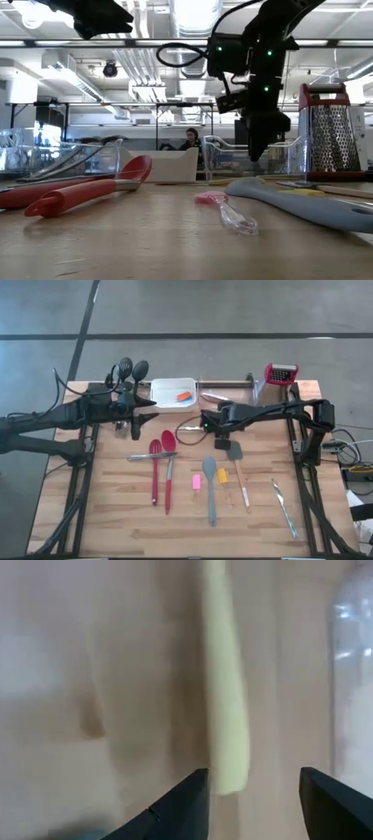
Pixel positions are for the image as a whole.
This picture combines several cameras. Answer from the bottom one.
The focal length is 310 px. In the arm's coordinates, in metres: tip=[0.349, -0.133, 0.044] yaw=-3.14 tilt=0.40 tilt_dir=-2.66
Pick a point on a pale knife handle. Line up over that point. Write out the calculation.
Pale knife handle: pixel (226, 685)
Where the gripper would land: (218, 753)
Offset right in the picture ~ 0.004 m
Offset up in the picture ~ 0.033 m
Picture right, in the arm's axes = (cos(yaw), sin(yaw)) = (cos(-3.14), sin(-3.14)) = (-1.000, -0.002)
Picture up, in the arm's axes = (-sin(yaw), cos(yaw)) = (0.002, -1.000)
Move = offset right * picture right + offset up * picture up = 0.004 * (-1.000, -0.002) + 0.033 * (0.002, -1.000) = (-0.004, -0.033) m
Target = tip + move = (0.349, -0.133) + (-0.004, -0.033) = (0.345, -0.166) m
Length of the move = sqrt((-0.004)**2 + (-0.033)**2) = 0.033 m
Lined up to begin with (within 0.02 m)? 0.033 >= 0.02, so no
